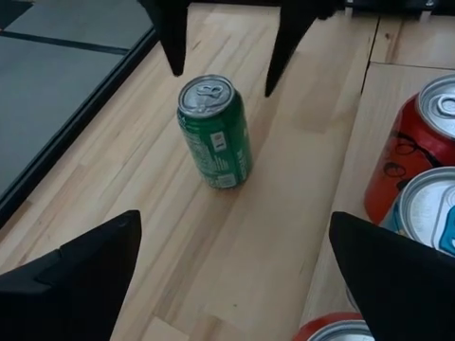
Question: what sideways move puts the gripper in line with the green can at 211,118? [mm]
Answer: left by 10 millimeters

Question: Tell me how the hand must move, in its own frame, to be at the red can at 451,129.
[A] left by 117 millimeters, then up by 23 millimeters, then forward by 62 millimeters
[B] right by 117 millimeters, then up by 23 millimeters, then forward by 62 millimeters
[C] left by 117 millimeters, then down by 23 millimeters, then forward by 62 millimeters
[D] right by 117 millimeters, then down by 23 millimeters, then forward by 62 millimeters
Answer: [B] right by 117 millimeters, then up by 23 millimeters, then forward by 62 millimeters

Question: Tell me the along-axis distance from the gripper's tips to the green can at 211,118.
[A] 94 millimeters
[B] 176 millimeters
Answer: [B] 176 millimeters

